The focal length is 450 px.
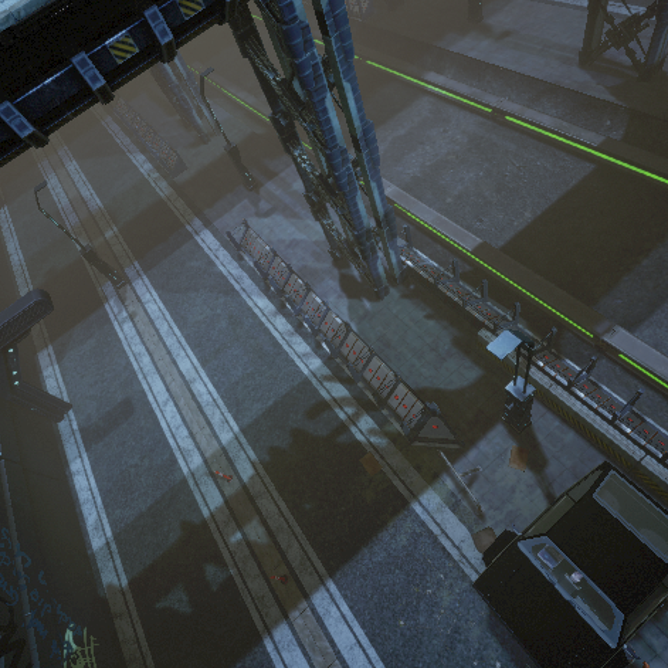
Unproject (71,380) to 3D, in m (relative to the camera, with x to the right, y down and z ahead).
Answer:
(-10.75, 1.83, 18.24)

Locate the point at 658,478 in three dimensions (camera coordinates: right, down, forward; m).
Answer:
(7.32, 3.19, 11.10)

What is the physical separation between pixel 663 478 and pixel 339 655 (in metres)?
8.56

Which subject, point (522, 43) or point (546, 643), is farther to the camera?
point (522, 43)

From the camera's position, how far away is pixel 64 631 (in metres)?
11.9

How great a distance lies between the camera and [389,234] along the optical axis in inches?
551

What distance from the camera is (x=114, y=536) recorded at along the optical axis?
48.0ft

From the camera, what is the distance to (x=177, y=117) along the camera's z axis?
26401 mm

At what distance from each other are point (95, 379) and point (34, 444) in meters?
3.20

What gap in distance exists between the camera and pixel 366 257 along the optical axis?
551 inches

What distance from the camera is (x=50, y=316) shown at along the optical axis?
20.5m

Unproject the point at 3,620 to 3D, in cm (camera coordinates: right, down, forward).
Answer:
(-727, 621, 1025)

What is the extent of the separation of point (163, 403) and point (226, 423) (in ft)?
9.19

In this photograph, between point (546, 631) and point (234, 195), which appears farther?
point (234, 195)

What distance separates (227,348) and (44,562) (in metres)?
8.13

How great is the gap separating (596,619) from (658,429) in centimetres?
511

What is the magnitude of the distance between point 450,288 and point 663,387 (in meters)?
6.34

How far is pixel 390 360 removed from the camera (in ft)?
49.2

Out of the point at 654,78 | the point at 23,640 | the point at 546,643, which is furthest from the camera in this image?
the point at 654,78

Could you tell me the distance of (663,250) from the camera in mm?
15526

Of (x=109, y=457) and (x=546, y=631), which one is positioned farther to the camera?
(x=109, y=457)

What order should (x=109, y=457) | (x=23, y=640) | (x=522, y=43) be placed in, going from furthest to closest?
1. (x=522, y=43)
2. (x=109, y=457)
3. (x=23, y=640)

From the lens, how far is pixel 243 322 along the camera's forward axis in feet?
56.9
